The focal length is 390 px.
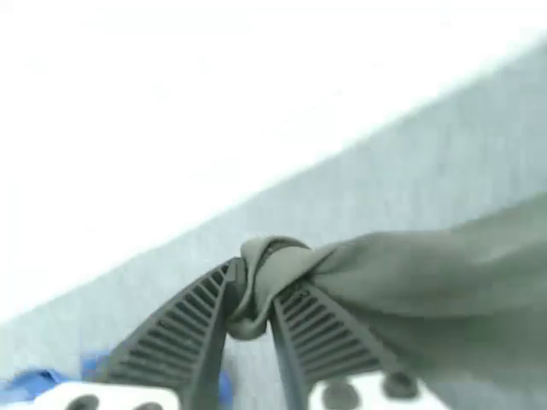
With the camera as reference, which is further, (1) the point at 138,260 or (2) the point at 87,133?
(1) the point at 138,260

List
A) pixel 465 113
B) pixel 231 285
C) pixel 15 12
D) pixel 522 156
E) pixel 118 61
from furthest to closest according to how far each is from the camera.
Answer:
pixel 465 113
pixel 522 156
pixel 118 61
pixel 15 12
pixel 231 285

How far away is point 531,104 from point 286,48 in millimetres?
379

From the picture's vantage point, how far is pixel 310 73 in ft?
1.801

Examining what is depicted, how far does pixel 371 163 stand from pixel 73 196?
0.425m

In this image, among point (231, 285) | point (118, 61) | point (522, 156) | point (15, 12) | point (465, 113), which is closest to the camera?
point (231, 285)

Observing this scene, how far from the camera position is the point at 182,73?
0.483m

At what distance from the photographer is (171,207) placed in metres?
0.582

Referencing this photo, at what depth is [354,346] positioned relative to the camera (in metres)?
0.089

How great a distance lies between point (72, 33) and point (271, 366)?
41.4cm

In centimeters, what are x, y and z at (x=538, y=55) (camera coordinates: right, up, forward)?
(45.4, 25.5, 65.6)

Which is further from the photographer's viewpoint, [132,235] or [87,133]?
[132,235]

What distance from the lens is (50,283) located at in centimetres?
57.8

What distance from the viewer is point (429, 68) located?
0.622 m

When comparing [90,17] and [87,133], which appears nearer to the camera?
[90,17]

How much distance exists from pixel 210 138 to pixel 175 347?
47.8 cm

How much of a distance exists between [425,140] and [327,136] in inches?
5.81

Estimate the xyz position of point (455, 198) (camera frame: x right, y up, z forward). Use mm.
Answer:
(235, 8, 498)

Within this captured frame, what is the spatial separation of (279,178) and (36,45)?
14.12 inches

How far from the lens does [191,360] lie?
87 millimetres

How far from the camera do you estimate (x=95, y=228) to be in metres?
0.555

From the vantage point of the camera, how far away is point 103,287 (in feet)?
1.817

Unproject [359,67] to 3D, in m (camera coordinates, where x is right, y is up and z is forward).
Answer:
(0.128, 0.203, 0.572)
